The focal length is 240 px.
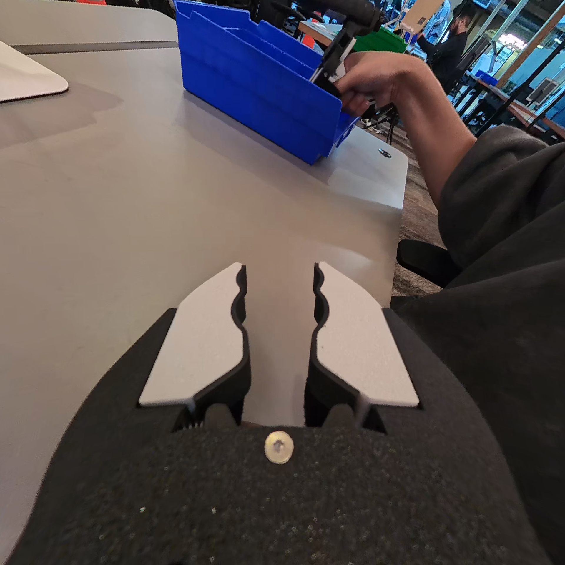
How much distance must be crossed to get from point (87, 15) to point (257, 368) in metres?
0.730

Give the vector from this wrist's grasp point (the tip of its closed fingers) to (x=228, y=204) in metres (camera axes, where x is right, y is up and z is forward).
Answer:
(-0.065, 0.085, 0.145)

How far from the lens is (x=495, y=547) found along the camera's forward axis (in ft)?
0.123

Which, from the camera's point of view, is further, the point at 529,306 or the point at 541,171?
the point at 541,171

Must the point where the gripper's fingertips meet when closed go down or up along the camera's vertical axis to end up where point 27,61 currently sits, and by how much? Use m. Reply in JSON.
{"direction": "up", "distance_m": 0.275}

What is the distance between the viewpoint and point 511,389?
186 millimetres

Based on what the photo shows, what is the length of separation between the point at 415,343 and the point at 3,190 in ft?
1.063

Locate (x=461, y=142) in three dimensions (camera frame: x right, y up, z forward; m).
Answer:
(0.287, 0.224, 0.379)

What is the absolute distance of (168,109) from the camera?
0.363 meters

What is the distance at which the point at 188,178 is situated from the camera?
0.950 ft

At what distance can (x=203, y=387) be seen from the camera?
6.4cm

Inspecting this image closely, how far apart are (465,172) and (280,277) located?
33.4 centimetres

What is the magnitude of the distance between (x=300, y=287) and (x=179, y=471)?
211 millimetres

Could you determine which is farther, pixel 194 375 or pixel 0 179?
pixel 0 179

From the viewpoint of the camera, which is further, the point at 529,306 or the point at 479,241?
the point at 479,241

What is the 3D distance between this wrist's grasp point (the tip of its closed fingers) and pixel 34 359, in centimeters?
16.4

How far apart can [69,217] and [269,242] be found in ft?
0.608

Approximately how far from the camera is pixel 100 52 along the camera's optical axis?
39.1 centimetres

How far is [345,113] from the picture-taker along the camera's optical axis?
1.428ft

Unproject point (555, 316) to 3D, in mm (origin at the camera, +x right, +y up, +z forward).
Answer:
(213, -27, 185)

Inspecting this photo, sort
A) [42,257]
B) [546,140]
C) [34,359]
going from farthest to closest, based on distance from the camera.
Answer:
[546,140] > [42,257] > [34,359]

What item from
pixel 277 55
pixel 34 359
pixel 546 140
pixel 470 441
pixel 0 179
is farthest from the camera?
pixel 546 140

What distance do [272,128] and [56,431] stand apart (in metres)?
0.442

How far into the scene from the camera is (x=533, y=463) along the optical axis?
0.512ft

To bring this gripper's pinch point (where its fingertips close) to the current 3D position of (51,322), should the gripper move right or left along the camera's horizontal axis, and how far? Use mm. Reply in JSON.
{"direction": "left", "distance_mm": 156}

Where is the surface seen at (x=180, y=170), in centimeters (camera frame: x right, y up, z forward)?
(-12.6, 13.8, 29.2)

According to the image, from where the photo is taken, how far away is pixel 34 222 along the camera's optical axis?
0.643 ft
